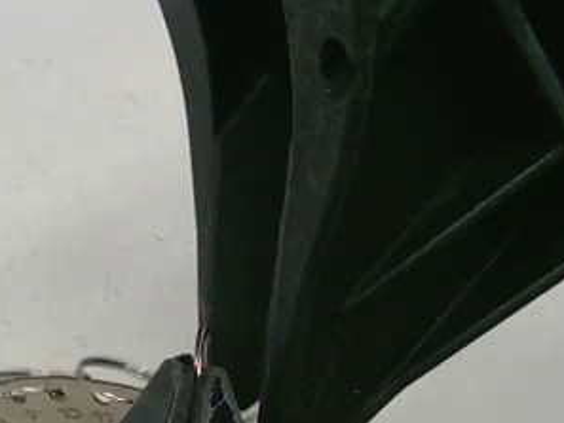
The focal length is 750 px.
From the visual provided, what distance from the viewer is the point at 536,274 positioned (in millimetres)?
145

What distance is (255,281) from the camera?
15.7 centimetres

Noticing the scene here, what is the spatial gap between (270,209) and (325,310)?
2.9cm

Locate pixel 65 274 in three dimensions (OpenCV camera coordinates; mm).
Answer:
(-127, 37, 430)

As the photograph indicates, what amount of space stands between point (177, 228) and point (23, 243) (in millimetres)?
99

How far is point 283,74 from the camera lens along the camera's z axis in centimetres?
15.2

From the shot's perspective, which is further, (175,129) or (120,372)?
(175,129)

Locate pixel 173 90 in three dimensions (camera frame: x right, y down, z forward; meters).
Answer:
(-0.090, -0.099, 0.622)

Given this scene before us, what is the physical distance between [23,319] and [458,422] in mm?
249

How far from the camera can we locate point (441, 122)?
13.8cm

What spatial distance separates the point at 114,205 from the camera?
490 millimetres

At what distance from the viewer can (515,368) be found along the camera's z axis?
0.467 m

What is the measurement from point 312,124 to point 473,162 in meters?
0.036

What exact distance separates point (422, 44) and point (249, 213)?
0.048 m

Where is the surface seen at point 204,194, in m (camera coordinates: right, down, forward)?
(-0.016, -0.003, 0.157)

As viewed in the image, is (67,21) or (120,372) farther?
(67,21)

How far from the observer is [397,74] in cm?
13.0

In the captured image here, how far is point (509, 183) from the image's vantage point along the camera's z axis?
13.7cm

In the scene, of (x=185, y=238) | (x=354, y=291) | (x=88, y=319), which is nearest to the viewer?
(x=354, y=291)

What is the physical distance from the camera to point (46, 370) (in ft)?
1.222

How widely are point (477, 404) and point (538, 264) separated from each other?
0.314 metres

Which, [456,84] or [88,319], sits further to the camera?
[88,319]

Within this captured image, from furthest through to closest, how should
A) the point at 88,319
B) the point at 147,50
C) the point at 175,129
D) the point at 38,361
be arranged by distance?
the point at 147,50 → the point at 175,129 → the point at 88,319 → the point at 38,361
